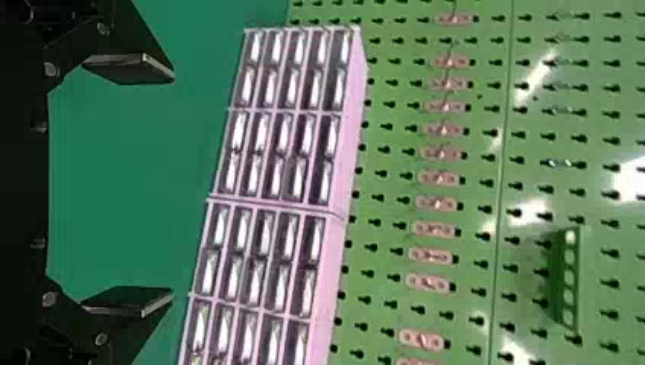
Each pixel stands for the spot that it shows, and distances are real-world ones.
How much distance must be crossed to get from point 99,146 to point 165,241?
0.171m

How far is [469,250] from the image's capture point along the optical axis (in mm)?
596

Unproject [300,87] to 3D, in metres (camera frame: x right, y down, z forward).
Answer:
(-0.041, -0.170, 0.569)

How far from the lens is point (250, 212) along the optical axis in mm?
543

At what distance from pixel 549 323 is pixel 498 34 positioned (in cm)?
55.3

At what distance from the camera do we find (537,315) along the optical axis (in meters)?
0.550

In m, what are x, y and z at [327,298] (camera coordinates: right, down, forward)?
(0.007, 0.198, 0.573)

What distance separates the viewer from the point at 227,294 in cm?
52.3

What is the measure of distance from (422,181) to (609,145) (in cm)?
32.8

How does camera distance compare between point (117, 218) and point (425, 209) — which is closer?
point (117, 218)

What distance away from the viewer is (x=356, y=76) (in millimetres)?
602

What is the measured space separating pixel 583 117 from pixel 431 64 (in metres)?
0.296

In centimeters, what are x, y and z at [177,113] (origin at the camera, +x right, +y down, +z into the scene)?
(-21.3, -10.5, 47.5)

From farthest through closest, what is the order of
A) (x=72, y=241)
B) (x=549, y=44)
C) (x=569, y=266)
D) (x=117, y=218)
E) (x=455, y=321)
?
(x=549, y=44) > (x=455, y=321) > (x=569, y=266) > (x=117, y=218) > (x=72, y=241)

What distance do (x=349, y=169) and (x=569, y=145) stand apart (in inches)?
15.88

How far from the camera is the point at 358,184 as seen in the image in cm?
66.9

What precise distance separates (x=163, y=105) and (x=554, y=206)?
2.165ft

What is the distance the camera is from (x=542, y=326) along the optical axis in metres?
0.544

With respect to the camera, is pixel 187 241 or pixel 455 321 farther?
pixel 455 321

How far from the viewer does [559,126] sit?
1.975 ft

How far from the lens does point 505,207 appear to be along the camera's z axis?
0.596m

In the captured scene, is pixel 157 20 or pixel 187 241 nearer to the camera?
pixel 157 20

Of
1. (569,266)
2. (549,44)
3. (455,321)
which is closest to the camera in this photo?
(569,266)
